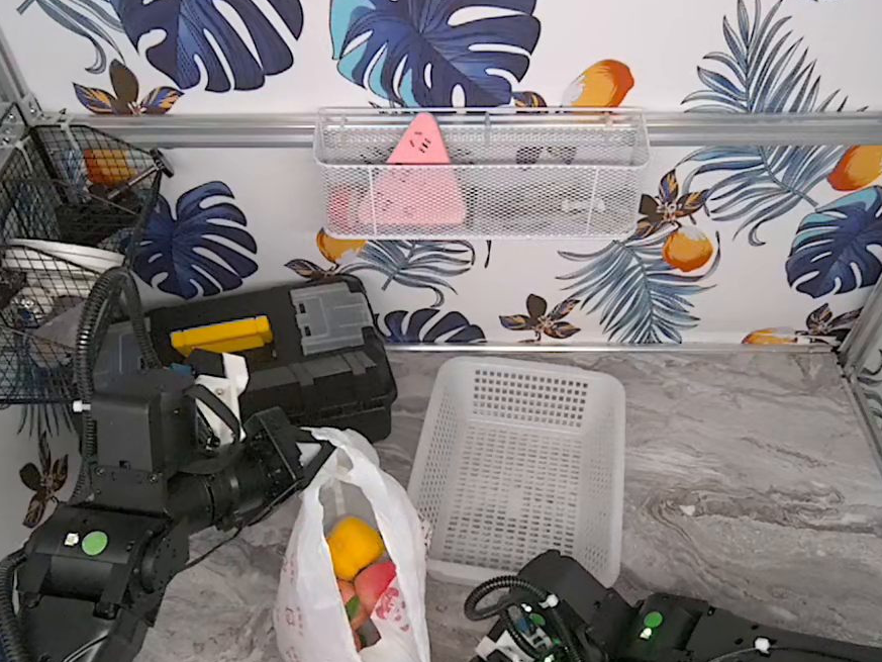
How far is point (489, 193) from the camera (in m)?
0.978
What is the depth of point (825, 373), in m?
1.219
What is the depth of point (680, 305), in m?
1.219
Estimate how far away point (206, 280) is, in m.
1.174
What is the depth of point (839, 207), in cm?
107.0
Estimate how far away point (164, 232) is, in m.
1.100
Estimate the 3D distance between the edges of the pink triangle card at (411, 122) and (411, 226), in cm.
12.0
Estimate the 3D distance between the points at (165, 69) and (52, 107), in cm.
16.5
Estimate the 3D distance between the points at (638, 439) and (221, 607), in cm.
63.4
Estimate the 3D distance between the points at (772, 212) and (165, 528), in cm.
94.3
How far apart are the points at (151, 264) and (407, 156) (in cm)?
47.3
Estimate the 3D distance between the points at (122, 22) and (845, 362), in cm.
115.1
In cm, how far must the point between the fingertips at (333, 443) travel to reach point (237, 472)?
12.9
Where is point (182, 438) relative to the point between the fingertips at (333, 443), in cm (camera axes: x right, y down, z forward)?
-7.8, -0.5, -17.3
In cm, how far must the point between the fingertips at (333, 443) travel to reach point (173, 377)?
19.2
